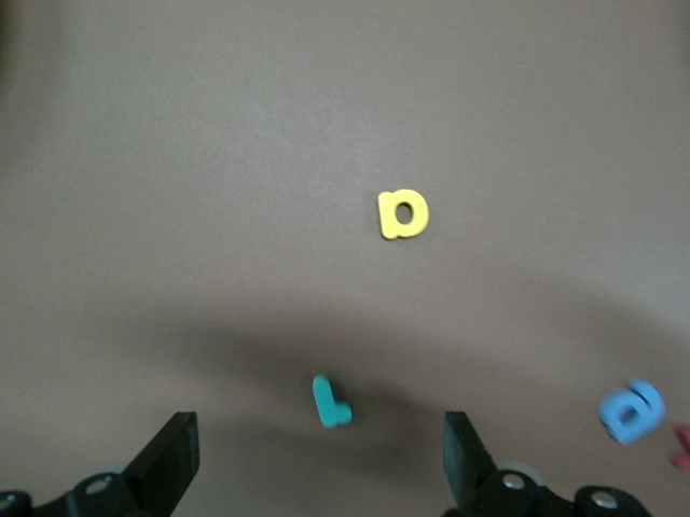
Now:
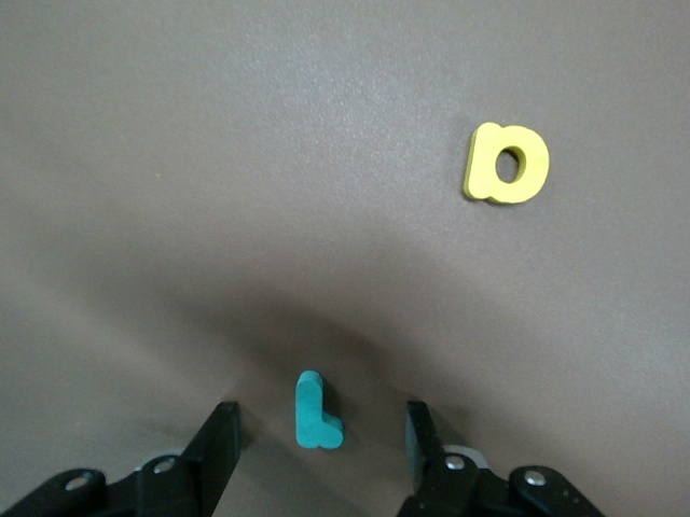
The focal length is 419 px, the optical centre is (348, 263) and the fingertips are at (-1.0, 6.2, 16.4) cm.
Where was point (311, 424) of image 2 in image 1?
[328, 410]
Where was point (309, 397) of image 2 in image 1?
[323, 393]
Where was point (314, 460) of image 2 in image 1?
[337, 435]
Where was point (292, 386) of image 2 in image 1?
[310, 386]
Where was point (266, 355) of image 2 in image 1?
[288, 363]
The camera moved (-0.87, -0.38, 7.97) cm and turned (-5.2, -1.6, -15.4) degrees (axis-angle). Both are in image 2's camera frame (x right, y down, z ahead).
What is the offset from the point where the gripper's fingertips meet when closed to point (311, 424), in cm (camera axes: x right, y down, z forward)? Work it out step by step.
Same point in image 1: (328, 410)
Lens distortion: small
With the camera's turn undone = (328, 410) rotated by (5.2, 1.6, 15.4) degrees = (308, 360)
Parallax in y = 360 − 424 = -64 px
Pixels from centre = 360 − 263 = 97 px
Depth = (focal length × move down − pixels from centre × move ahead) / parallax = (419 × (-0.38) − 97 × 7.97) / (-64) = (-159.22 − 773.09) / (-64) = -932.31 / (-64) = 14.6 cm
Right of the camera = (x − centre x) × depth / focal length = (311 − 348) × 14.6 / 419 = -1.3 cm
Down from the camera = (y − centre y) × depth / focal length = (424 − 263) × 14.6 / 419 = 5.6 cm
Offset = (right, down, depth) − fingertips = (-1.3, 5.6, 14.6) − (-1.0, 6.2, 16.4) = (-0.3, -0.6, -1.8) cm
If I closed now, would that point be between the fingertips? yes
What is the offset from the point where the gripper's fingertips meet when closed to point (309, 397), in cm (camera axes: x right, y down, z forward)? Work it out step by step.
Same point in image 1: (323, 393)
Lens distortion: small
With the camera's turn undone = (323, 393) rotated by (5.2, 1.6, 15.4) degrees = (307, 343)
Parallax in y = 343 − 397 = -54 px
Pixels from centre = 343 − 263 = 80 px
Depth = (focal length × move down − pixels from centre × move ahead) / parallax = (419 × (-0.38) − 80 × 7.97) / (-54) = (-159.22 − 637.6) / (-54) = -796.82 / (-54) = 14.8 cm
Right of the camera = (x − centre x) × depth / focal length = (309 − 348) × 14.8 / 419 = -1.4 cm
Down from the camera = (y − centre y) × depth / focal length = (397 − 263) × 14.8 / 419 = 4.7 cm
Offset = (right, down, depth) − fingertips = (-1.4, 4.7, 14.8) − (-1.0, 6.2, 16.4) = (-0.4, -1.5, -1.6) cm
If I closed now, would that point be between the fingertips? maybe
